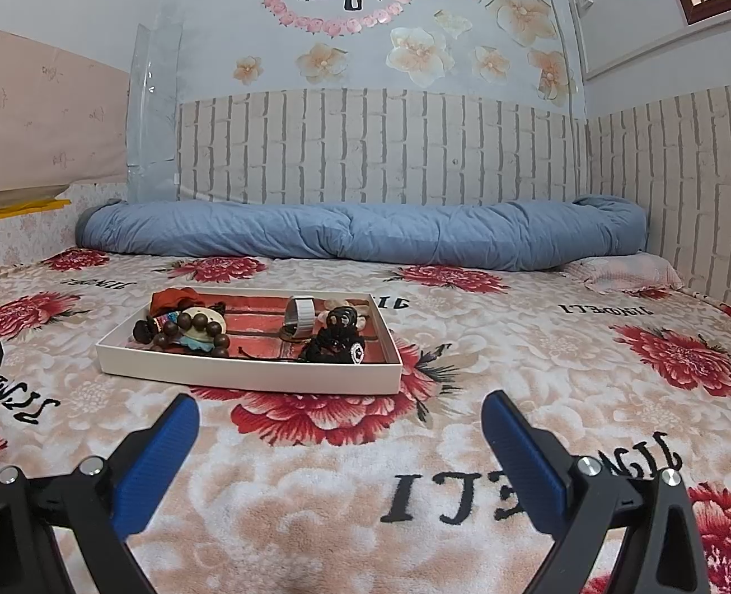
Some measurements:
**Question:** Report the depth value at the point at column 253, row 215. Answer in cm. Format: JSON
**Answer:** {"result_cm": 97.0}

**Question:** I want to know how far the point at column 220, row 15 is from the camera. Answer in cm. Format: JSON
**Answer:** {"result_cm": 108.0}

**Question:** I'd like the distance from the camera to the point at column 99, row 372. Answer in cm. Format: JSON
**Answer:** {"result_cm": 29.7}

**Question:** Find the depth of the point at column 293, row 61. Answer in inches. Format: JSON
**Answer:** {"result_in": 46.0}

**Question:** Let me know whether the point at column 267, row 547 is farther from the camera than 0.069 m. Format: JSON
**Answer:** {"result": true}

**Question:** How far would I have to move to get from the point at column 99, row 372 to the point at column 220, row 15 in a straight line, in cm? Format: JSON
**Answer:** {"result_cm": 162.5}

